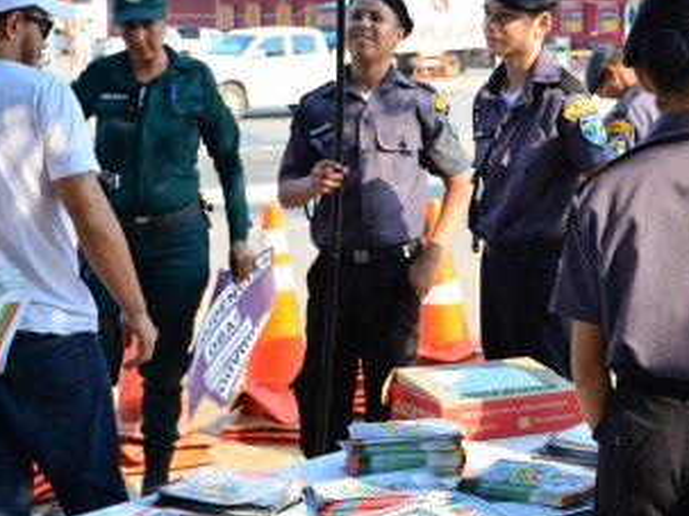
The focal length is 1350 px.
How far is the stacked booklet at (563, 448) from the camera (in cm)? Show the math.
Edge pixels: (536, 452), (598, 452)
Real size ≈ 16.3 cm
Size in the image = 598 − 536 = 62 px
Depth = focal length × real size ÷ size in the image = 1350 × 16.3 ÷ 62 = 354.9 cm
